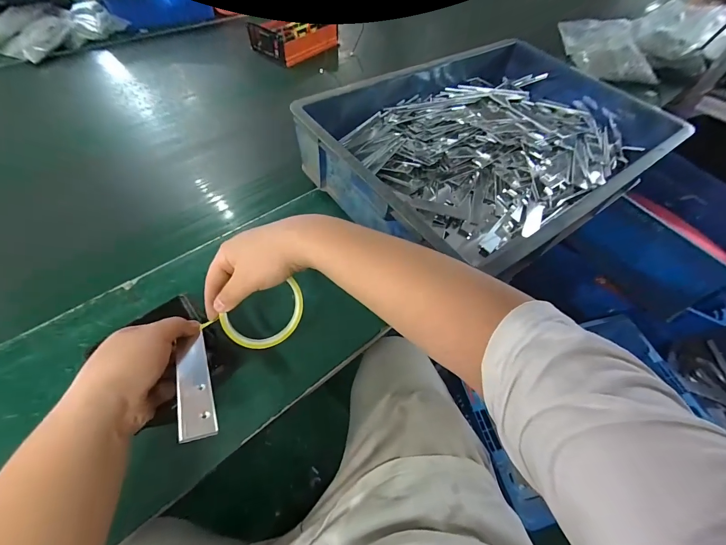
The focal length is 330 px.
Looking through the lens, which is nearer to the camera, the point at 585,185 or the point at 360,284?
the point at 360,284

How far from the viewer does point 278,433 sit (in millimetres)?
1066

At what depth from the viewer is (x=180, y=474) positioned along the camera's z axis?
36.1 cm

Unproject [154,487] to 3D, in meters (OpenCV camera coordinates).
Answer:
(-0.220, 0.226, 0.350)

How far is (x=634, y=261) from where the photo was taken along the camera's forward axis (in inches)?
40.95

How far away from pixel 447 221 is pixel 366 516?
1.485 feet

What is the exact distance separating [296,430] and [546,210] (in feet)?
3.073

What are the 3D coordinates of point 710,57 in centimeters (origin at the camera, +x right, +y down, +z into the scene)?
(105.8, -65.4, 101.1)

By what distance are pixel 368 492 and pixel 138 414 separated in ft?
0.994

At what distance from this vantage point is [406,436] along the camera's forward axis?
1.566 feet

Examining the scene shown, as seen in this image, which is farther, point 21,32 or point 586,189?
point 21,32

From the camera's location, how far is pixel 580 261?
1272 millimetres

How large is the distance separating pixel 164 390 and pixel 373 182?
331 millimetres

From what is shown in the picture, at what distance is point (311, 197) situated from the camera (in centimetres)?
59.2

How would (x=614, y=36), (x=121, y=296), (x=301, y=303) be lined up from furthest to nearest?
(x=614, y=36) > (x=121, y=296) > (x=301, y=303)

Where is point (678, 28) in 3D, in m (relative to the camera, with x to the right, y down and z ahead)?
(1.020, -0.786, 1.073)

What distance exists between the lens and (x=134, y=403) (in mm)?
271

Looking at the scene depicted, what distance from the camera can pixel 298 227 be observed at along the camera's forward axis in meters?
0.331

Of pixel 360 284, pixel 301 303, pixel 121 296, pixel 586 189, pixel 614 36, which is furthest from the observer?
pixel 614 36

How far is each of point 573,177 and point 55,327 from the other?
82.3 cm

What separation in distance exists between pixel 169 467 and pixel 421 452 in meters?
0.310

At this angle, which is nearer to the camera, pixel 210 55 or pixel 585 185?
pixel 585 185

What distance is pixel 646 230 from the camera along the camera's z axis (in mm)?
971
